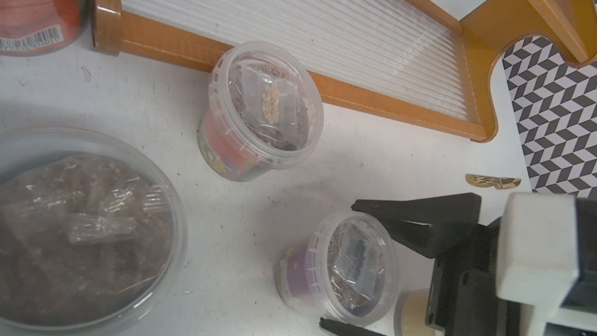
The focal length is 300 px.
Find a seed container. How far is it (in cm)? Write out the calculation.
Location: (338, 268)
Opposite edges: (311, 235), (378, 320)
Span in the image = √((378 - 311)² + (320 - 235)²) = 108 px
True span ≈ 6.4 cm
Depth = focal length · true span / span in the image = 300 · 6.4 / 108 = 17.8 cm
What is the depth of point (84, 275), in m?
0.118
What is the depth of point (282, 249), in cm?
24.2
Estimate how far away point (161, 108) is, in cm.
20.6
